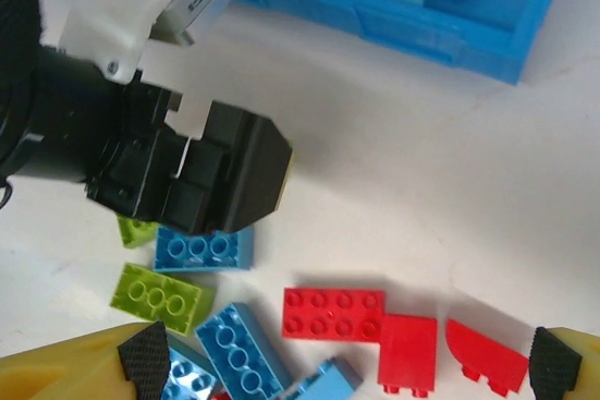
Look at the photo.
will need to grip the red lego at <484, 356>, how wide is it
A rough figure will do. 1 inch
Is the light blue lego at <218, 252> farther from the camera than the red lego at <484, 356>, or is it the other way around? The light blue lego
